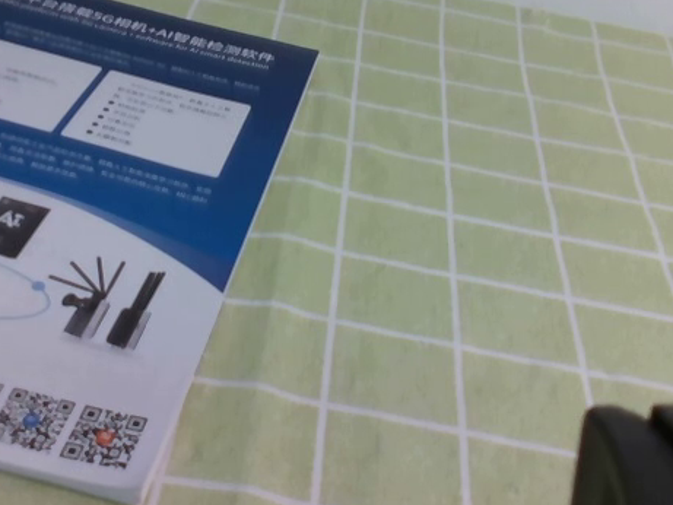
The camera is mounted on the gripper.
Operator: Locate a book and estimate the distance from the camera (cm).
Robot: x=47, y=200, 34.5 cm
